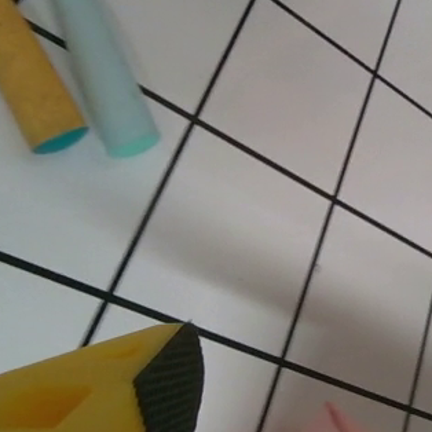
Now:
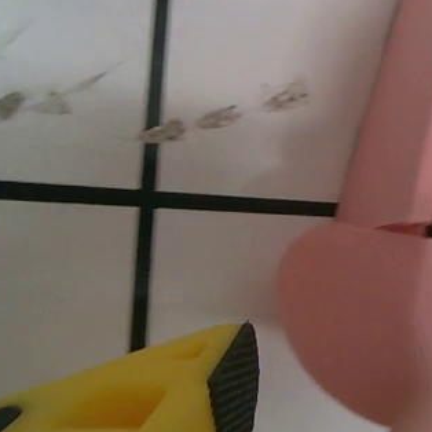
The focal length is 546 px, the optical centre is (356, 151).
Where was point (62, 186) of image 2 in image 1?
out of view
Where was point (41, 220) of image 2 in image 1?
out of view
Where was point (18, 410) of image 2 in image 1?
on the gripper
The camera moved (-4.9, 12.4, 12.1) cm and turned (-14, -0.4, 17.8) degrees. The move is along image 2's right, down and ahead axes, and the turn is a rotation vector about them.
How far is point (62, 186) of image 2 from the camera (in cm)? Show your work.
In image 1: out of view, so can't triangulate
Depth by eye ≈ 11.4 cm
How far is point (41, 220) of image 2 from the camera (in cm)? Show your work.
In image 1: out of view, so can't triangulate
Depth by eye ≈ 11.1 cm
